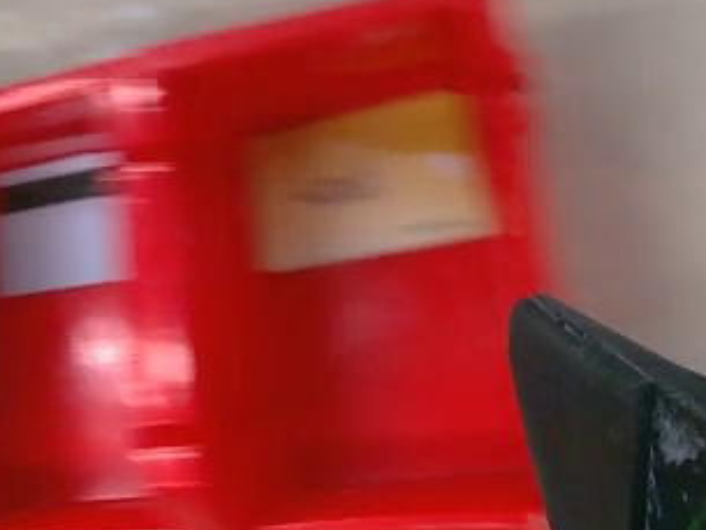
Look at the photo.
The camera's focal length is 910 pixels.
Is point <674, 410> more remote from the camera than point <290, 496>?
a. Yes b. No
b. No
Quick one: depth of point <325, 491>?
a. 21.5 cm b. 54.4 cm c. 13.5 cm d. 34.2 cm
d. 34.2 cm
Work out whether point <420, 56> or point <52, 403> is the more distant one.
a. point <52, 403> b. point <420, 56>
a. point <52, 403>
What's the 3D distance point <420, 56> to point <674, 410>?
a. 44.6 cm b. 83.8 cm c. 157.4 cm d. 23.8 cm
d. 23.8 cm
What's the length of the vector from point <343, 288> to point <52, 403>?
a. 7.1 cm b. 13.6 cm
b. 13.6 cm
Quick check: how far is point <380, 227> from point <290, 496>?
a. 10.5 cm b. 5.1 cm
a. 10.5 cm
